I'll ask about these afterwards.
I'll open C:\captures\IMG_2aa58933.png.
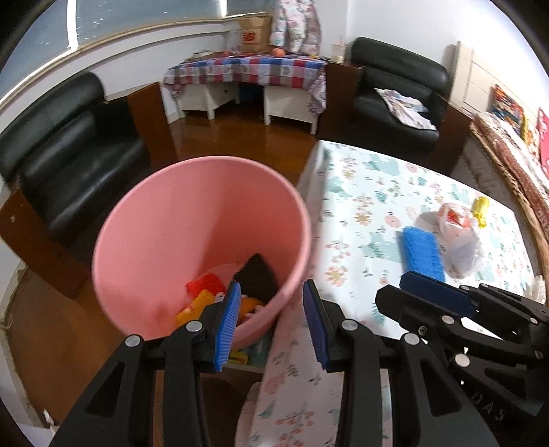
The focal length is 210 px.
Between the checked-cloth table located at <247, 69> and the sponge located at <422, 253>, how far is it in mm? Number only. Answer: 1464
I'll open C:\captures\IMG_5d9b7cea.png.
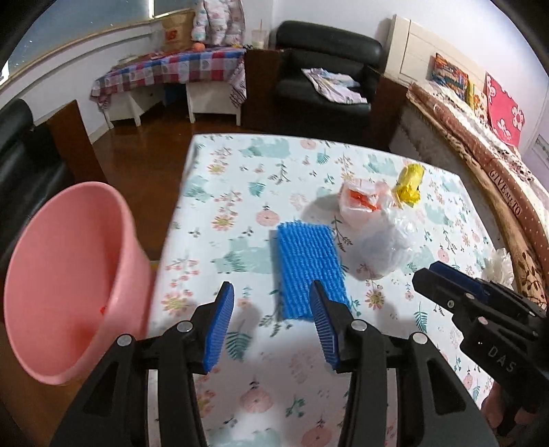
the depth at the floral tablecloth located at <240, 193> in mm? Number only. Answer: 232
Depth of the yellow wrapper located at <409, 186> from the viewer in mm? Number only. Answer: 246
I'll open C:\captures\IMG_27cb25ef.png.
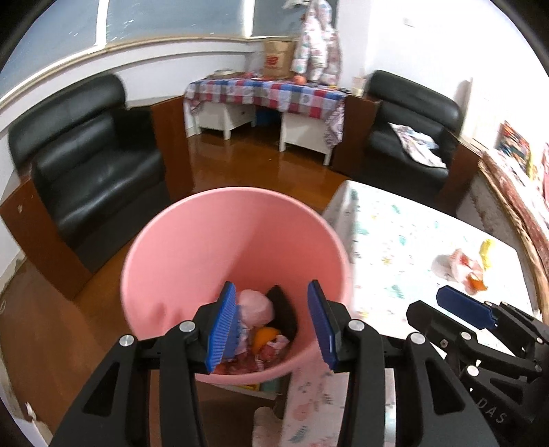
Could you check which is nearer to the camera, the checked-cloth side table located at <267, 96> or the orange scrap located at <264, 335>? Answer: orange scrap
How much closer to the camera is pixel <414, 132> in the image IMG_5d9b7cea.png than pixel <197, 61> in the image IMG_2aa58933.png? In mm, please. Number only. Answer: 367
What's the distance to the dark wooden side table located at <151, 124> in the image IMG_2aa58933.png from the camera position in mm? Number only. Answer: 733
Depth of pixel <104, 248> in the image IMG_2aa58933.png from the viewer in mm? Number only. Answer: 175
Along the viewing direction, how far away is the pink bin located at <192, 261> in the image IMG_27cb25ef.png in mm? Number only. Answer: 293
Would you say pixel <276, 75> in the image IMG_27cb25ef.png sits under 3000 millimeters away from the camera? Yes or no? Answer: yes
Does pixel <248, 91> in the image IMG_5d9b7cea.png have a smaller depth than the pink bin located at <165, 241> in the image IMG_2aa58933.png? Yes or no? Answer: no
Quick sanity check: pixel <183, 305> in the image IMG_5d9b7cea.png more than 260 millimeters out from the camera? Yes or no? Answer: no
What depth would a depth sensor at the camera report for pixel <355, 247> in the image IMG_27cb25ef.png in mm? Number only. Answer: 254
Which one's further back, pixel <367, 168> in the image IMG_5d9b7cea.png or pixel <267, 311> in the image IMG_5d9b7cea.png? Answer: pixel <367, 168> in the image IMG_5d9b7cea.png
